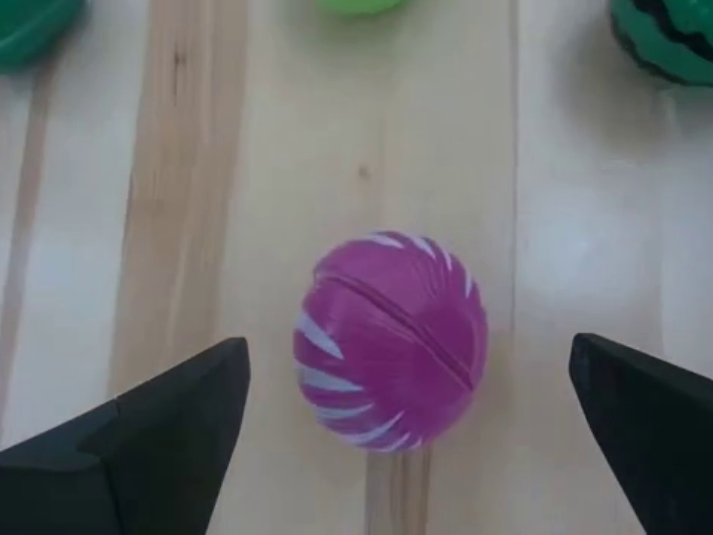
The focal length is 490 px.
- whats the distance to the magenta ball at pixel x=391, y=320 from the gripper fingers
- 9 millimetres
